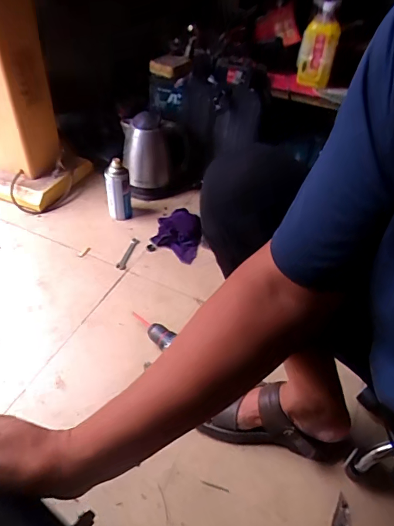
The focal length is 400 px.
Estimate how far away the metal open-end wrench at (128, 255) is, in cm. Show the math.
Edges: (137, 239), (119, 269)
True size parallel to the image plane ≈ 9.1 cm
Apparent size = √((137 - 119)² + (269 - 239)²) = 35 px
Depth = focal length × true size / apparent size = 400 × 9.1 / 35 = 104.0 cm
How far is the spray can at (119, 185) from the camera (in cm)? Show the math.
Edges: (114, 158), (122, 221)
True size parallel to the image plane ≈ 17.1 cm
Apparent size = √((122 - 114)² + (221 - 158)²) = 64 px
Depth = focal length × true size / apparent size = 400 × 17.1 / 64 = 106.9 cm
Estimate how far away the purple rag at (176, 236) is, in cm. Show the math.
Edges: (158, 220), (199, 244)
True size parallel to the image plane ≈ 12.9 cm
Apparent size = √((199 - 158)² + (244 - 220)²) = 48 px
Depth = focal length × true size / apparent size = 400 × 12.9 / 48 = 107.5 cm
